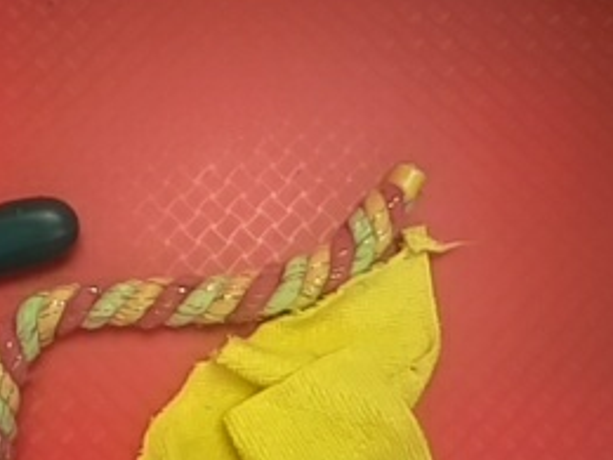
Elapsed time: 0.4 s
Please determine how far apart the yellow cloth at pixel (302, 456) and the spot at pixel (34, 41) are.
185 millimeters.
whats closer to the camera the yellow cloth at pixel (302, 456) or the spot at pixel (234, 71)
The yellow cloth at pixel (302, 456).
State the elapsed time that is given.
The elapsed time is 0.4 s.
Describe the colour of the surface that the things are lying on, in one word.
Red
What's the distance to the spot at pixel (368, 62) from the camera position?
309 millimeters.
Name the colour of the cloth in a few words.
Bright yellow
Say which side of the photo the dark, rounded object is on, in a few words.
The left side
